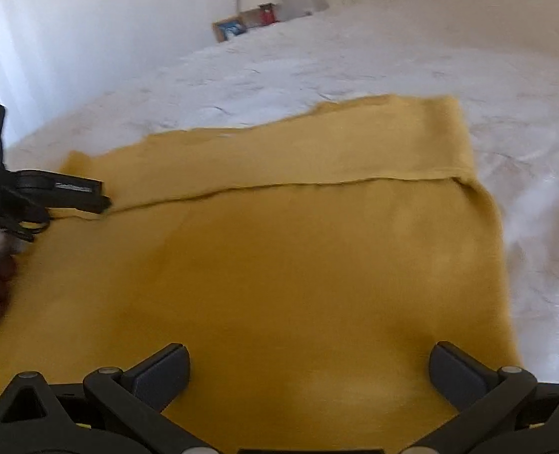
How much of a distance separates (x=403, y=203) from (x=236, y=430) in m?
0.142

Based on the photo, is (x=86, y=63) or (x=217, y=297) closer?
(x=217, y=297)

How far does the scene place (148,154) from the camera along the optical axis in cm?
36.9

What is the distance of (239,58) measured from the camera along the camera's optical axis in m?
0.716

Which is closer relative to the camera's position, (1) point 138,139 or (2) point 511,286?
(2) point 511,286

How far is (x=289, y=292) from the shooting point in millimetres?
160

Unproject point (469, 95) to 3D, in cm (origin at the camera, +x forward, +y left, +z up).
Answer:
(32.4, -18.9, 14.0)

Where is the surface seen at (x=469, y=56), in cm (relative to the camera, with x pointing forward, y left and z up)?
(44.1, -26.5, 25.5)

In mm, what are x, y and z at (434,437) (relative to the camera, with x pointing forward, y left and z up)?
(55, -28, -38)

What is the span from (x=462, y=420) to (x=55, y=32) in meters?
1.544

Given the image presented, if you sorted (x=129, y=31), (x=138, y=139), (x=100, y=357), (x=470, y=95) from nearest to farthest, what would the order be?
(x=100, y=357) < (x=470, y=95) < (x=138, y=139) < (x=129, y=31)

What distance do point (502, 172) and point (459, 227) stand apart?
0.080 metres

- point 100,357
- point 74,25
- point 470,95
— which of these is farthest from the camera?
point 74,25

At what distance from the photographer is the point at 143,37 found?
1304 millimetres

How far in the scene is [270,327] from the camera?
0.147 meters

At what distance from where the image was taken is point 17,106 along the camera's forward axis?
3.451ft

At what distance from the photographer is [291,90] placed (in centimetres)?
43.1

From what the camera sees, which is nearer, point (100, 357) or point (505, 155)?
point (100, 357)

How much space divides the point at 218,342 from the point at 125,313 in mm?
61

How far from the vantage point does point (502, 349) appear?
10.9 cm

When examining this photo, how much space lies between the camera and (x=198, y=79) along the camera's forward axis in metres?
0.646

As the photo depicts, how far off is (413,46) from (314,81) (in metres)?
0.227

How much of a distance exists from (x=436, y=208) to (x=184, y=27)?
1.579 meters
